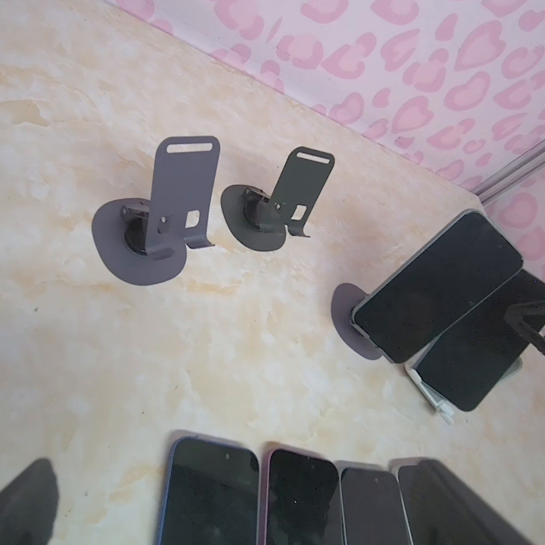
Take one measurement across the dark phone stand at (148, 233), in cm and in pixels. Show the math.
Real size ≈ 12.1 cm
Endpoints: (111, 273), (217, 161)
Apparent size = √((217 - 111)² + (273 - 161)²) = 154 px
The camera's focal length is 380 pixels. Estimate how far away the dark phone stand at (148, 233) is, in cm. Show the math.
Depth = focal length · real size / apparent size = 380 · 12.1 / 154 = 29.9 cm
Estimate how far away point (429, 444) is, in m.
0.407
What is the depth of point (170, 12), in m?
0.528
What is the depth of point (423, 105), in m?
0.677
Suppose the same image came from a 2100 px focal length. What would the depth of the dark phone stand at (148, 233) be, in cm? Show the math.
Depth = focal length · real size / apparent size = 2100 · 12.1 / 154 = 165.0 cm
